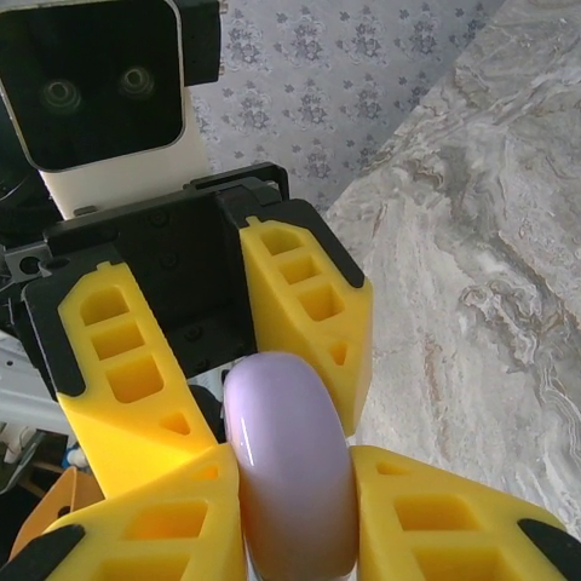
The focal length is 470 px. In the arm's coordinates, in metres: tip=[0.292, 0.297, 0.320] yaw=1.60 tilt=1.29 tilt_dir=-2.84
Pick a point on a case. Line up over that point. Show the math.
Case: at (291, 461)
Where the gripper would land: (299, 470)
Error right in the picture ≈ 0.011 m
Error up in the picture ≈ -0.005 m
Picture right, in the arm's axes = (cos(yaw), sin(yaw)) = (cos(1.60), sin(1.60)) = (-0.029, 1.000)
Picture up, in the arm's axes = (-sin(yaw), cos(yaw)) = (-1.000, -0.029)
Move = error right · picture right + error up · picture up = 0.011 · (-0.029, 1.000) + (-0.005) · (-1.000, -0.029) = (0.005, 0.011) m
New position = tip + move = (0.292, 0.297) + (0.005, 0.011) = (0.297, 0.308) m
Length of the move = √(0.005² + 0.011²) = 0.012 m
Lined up already (within 0.02 m)? 0.012 < 0.02, so yes
